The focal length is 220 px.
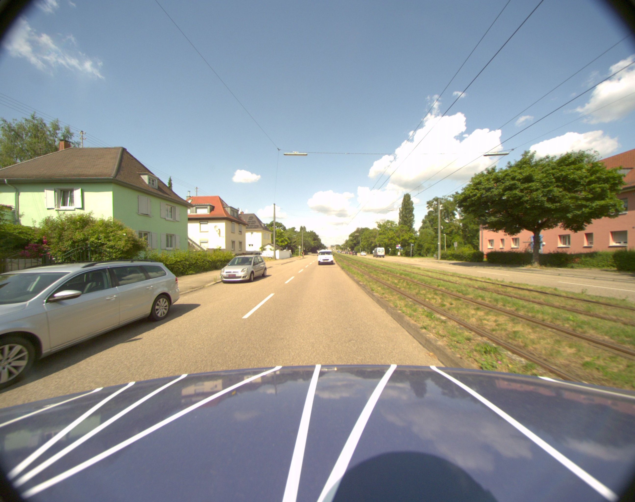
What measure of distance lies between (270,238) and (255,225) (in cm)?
708

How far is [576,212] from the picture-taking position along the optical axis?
16.1 m

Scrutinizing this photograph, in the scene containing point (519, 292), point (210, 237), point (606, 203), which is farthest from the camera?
point (210, 237)

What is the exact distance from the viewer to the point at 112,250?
34.2 ft

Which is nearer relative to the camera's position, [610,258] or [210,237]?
[610,258]

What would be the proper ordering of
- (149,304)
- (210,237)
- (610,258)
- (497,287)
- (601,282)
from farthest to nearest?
(210,237) > (610,258) > (601,282) > (497,287) > (149,304)

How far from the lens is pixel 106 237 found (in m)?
10.4

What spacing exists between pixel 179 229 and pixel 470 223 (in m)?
61.9

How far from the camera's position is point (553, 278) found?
14.0 m

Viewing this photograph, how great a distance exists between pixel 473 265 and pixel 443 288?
1937cm

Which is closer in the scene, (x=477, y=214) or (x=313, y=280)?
(x=313, y=280)

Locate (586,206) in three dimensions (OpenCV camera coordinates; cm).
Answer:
(1898, -333, 1583)

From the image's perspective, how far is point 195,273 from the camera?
54.0 feet

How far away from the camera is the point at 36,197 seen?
16.3 metres

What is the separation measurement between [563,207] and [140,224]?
32727 millimetres

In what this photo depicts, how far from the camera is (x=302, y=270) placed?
64.0 ft

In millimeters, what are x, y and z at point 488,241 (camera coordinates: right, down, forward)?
(27472, -1923, 36121)

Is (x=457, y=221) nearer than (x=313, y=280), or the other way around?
(x=313, y=280)

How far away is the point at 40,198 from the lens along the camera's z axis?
16318mm

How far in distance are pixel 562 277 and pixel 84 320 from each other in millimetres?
22241

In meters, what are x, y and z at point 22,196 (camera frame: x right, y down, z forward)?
(-21.71, -4.19, 16.36)

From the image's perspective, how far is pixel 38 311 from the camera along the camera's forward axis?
10.4ft

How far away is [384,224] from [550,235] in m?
51.5
